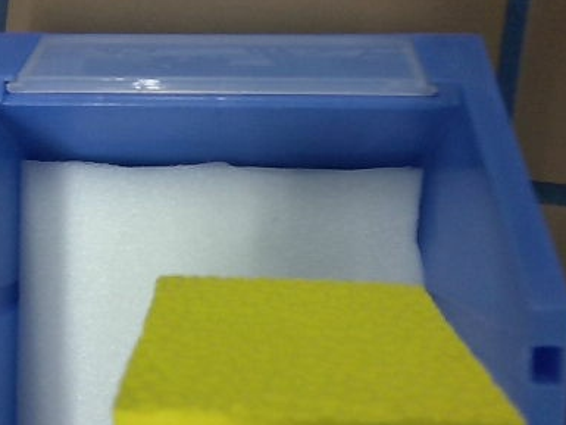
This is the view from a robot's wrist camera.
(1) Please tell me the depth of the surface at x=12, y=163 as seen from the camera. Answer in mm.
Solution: 271 mm
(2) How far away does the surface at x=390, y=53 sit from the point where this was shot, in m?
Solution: 0.259 m
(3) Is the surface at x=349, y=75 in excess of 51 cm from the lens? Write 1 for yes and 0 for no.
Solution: 0
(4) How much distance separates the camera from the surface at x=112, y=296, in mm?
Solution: 289 mm
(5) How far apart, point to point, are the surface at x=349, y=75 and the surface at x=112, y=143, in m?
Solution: 0.098 m
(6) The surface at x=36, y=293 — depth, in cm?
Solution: 28.6 cm
